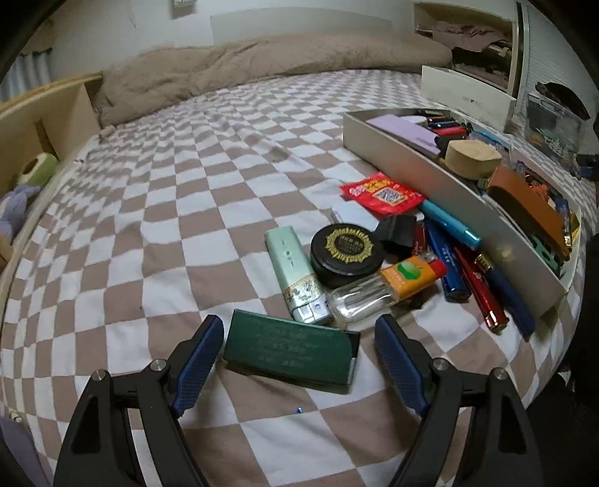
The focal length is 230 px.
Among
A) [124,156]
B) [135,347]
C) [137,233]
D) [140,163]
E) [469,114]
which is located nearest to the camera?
[135,347]

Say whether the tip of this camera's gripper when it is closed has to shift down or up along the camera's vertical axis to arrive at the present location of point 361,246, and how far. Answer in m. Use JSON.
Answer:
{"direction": "up", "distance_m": 0.042}

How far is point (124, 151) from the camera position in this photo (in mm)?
365

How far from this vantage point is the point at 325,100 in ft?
1.492

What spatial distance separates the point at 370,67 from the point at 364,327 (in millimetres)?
1216

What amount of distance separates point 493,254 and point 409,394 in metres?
0.147

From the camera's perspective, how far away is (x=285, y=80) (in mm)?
656

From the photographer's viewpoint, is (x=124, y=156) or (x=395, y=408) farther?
(x=124, y=156)

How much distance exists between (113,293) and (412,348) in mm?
203

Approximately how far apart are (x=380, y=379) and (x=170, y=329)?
127mm

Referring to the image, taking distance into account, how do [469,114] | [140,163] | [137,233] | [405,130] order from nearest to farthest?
[137,233]
[405,130]
[140,163]
[469,114]

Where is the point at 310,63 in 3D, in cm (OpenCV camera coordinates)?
(5.8, -82.3, 72.3)

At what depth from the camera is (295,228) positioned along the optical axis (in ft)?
0.602

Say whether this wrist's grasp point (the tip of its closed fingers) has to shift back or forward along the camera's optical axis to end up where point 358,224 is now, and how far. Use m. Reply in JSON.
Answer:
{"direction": "forward", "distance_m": 0.048}

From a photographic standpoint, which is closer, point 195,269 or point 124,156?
point 195,269

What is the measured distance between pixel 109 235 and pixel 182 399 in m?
0.220

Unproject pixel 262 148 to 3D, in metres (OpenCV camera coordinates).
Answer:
(-0.050, -0.154, 0.300)

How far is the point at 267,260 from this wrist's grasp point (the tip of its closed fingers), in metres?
0.049

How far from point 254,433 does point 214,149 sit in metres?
0.355

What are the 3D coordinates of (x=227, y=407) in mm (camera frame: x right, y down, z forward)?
(-36, 76, 95)

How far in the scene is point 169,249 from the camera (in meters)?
0.170

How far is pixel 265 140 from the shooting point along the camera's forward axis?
0.317 meters

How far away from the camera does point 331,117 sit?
0.374 meters

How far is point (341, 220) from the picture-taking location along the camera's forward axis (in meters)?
0.181

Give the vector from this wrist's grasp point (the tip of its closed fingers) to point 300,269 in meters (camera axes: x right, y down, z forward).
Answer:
(0.002, -0.027, 0.016)

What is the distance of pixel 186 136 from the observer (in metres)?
0.367
